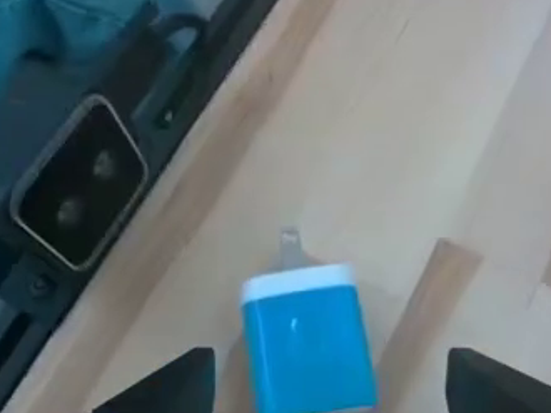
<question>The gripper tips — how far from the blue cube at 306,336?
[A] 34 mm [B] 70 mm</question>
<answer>[A]</answer>
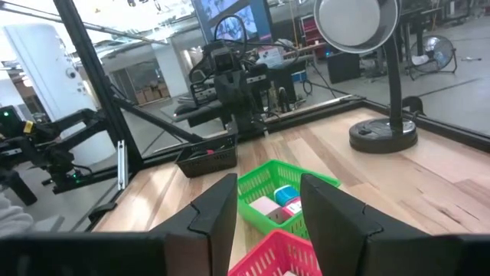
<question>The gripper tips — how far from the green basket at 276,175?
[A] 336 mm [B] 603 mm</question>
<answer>[A]</answer>
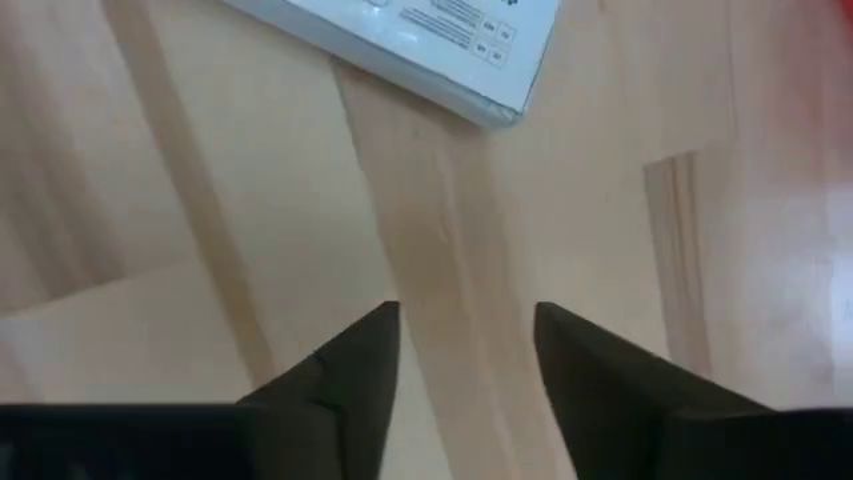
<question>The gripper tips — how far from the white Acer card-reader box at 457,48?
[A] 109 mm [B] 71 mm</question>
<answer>[B]</answer>
